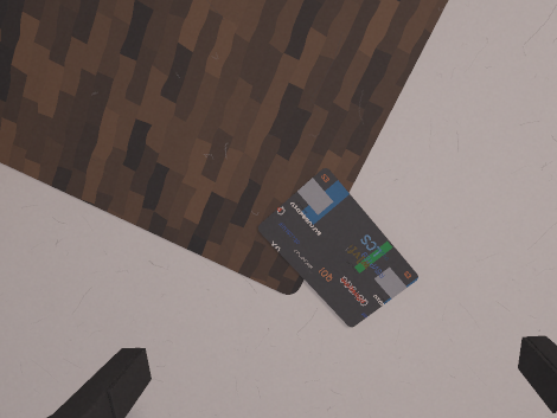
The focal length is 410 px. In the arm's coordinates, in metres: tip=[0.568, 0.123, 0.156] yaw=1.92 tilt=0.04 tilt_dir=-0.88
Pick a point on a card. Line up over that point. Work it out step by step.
Card: at (338, 249)
Spot straight below the gripper: (339, 236)
Error right in the image ≈ -0.001 m
Error up in the image ≈ -0.007 m
Image right, in the arm's axes = (cos(yaw), sin(yaw)) = (cos(1.92), sin(1.92)) = (-0.342, 0.940)
Image up, in the arm's axes = (-sin(yaw), cos(yaw)) = (-0.940, -0.342)
Move = error right * image right + error up * image up = -0.001 * (-0.342, 0.940) + (-0.007) * (-0.940, -0.342) = (0.007, 0.001) m
Goal = tip + move = (0.568, 0.123) + (0.007, 0.001) = (0.575, 0.124) m
Length of the move = sqrt(0.007^2 + 0.001^2) = 0.007 m
Already lined up (within 0.02 m)? 0.007 < 0.02, so yes
